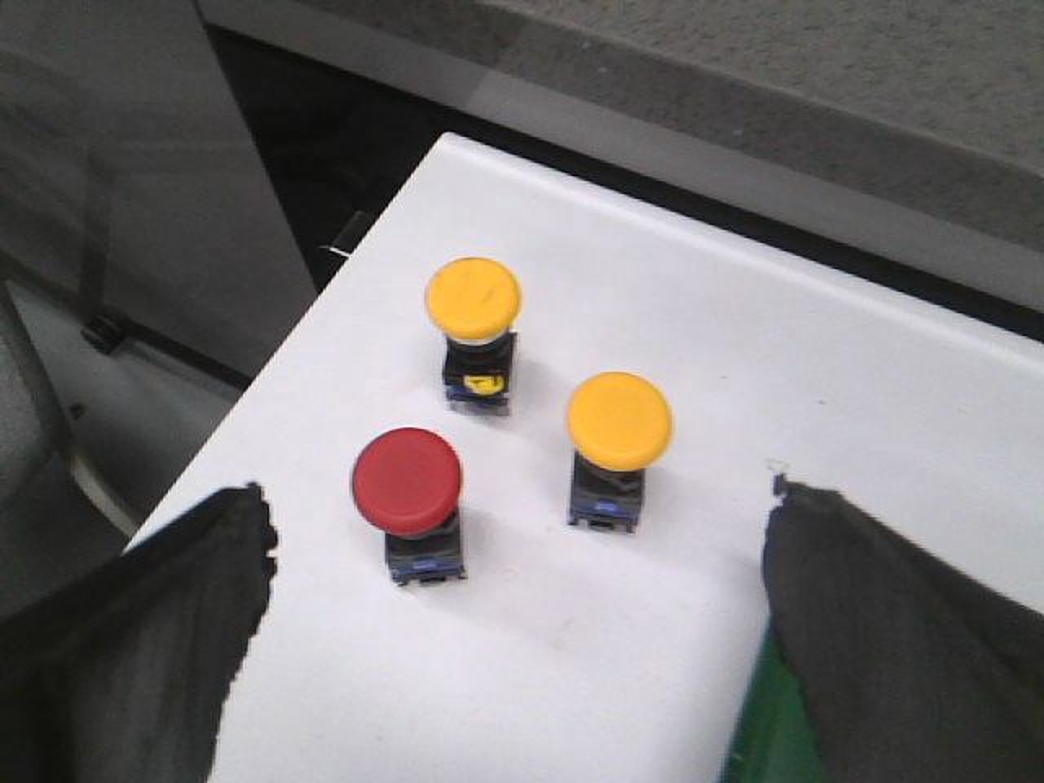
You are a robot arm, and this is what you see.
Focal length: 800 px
If you number the objects in this photo along a horizontal line so that the red button at (408, 472) gets a larger number than the yellow button at (617, 411), do you start counting from the left or right?
(a) right
(b) left

(a)

Which way, leftward or rightward in the camera's view, must the yellow button at (617, 411) be slid to knock into the red button at (408, 472)?
(a) rightward
(b) leftward

(b)

